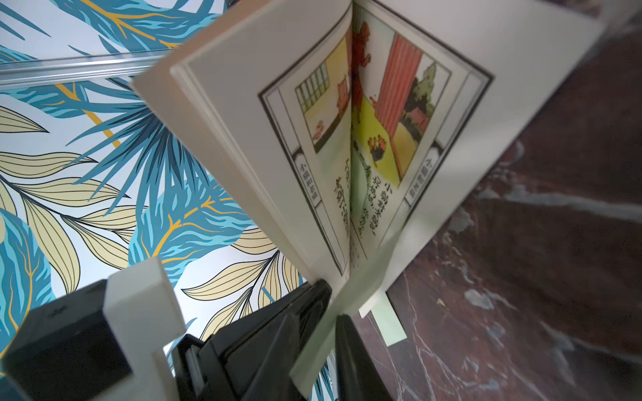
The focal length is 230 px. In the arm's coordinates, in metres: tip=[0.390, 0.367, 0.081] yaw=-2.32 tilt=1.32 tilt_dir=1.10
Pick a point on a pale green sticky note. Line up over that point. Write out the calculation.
Pale green sticky note: pixel (384, 315)
Where the gripper would land: (316, 325)
Offset right in the image ~ -0.026 m, ignoring height (the point only appears right of the landing spot because of the viewpoint)
Offset up in the image ~ -0.094 m, ignoring height (the point only appears above the landing spot because of the viewpoint)
Image right, in the arm's axes = (cos(yaw), sin(yaw)) = (cos(-2.32), sin(-2.32)) = (-0.681, -0.732)
Image up, in the arm's axes = (-sin(yaw), cos(yaw)) = (0.732, -0.681)
Move = offset right * image right + offset up * image up = -0.026 * (-0.681, -0.732) + (-0.094) * (0.732, -0.681) = (-0.051, 0.083) m
New position = tip + move = (0.390, 0.367) + (-0.051, 0.083) = (0.339, 0.450) m
Length of the move = sqrt((-0.051)**2 + 0.083**2) = 0.097 m
Lined up already (within 0.02 m)? 0.097 >= 0.02, so no
